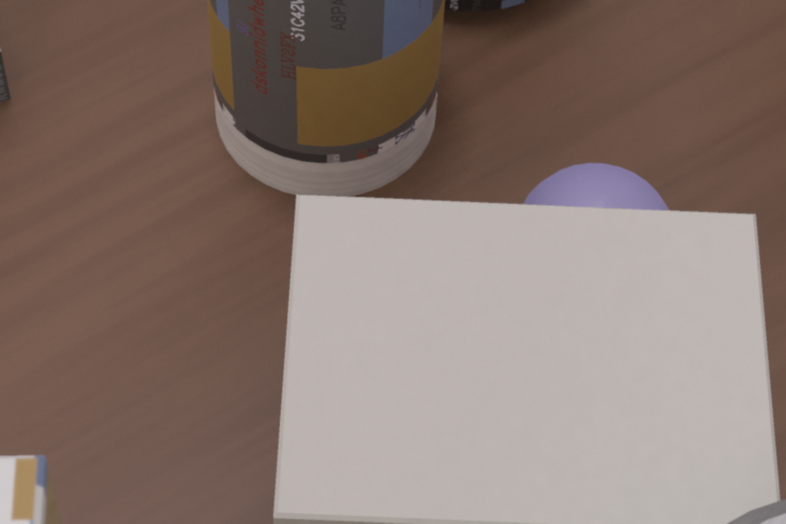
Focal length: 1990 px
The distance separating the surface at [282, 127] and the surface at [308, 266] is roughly 8.2 cm.
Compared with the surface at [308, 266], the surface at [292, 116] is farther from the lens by 6.9 cm.
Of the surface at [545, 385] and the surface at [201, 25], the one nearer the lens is the surface at [545, 385].
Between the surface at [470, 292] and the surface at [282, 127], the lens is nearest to the surface at [470, 292].
